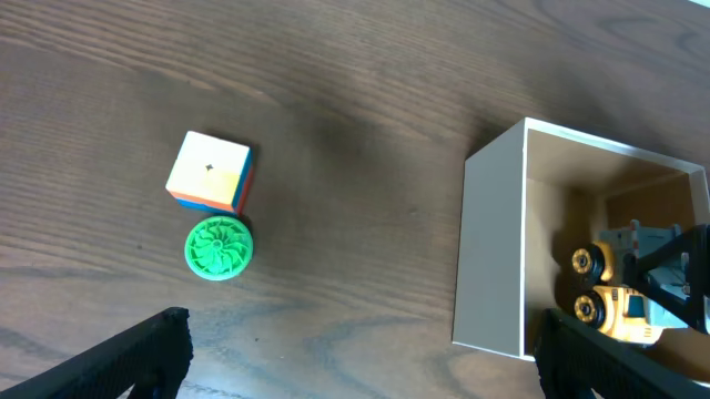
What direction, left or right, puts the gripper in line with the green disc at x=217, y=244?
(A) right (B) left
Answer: B
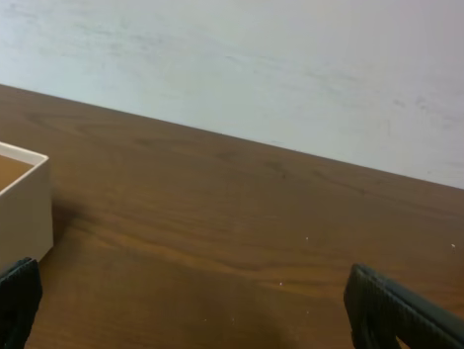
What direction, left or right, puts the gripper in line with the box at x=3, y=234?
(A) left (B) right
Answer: A
